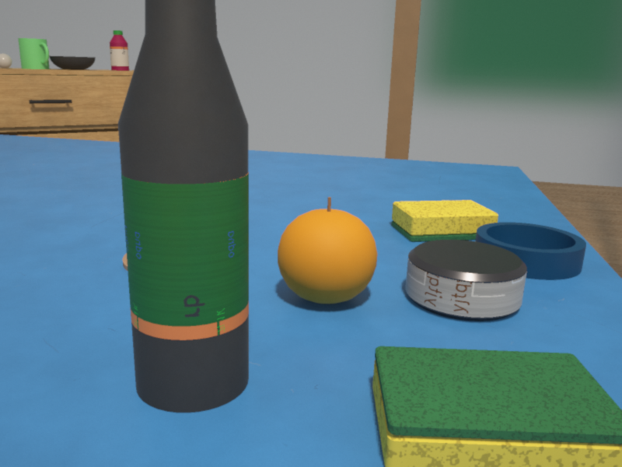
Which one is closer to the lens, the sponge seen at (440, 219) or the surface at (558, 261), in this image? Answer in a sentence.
The closer one is the surface at (558, 261).

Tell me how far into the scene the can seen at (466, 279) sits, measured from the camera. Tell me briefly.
Estimated at 38 cm.

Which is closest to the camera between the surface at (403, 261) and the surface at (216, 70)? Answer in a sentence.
The surface at (216, 70) is closer.

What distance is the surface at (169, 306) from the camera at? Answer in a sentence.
It's 26 cm away.

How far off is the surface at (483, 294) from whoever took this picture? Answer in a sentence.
I'd estimate 38 cm.

